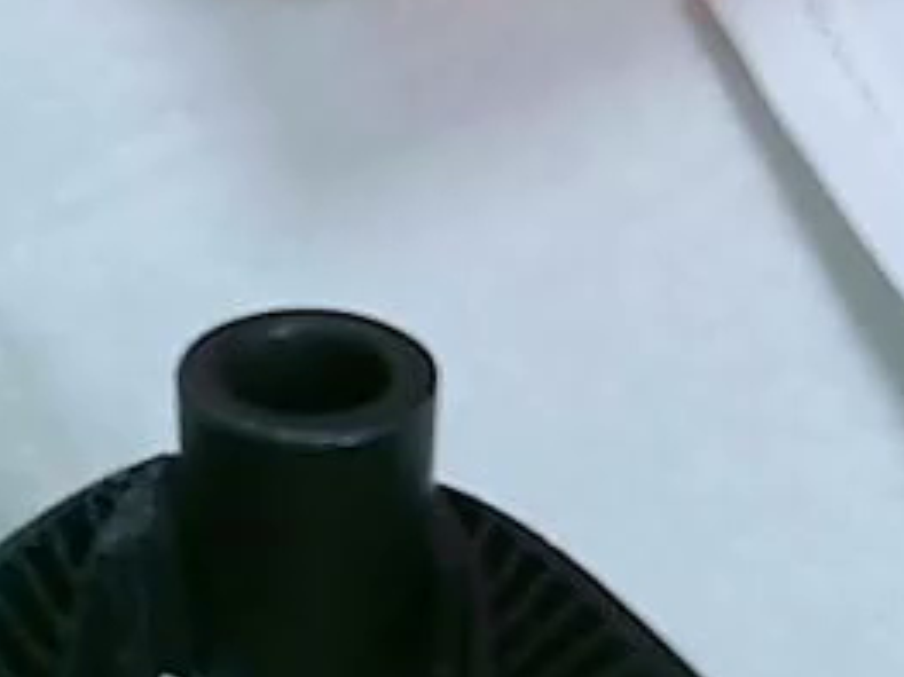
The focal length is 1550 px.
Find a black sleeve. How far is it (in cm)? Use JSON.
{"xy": [304, 548], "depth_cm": 12.1}
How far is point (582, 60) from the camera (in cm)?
19.4
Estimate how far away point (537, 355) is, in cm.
19.1
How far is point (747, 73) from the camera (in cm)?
19.4
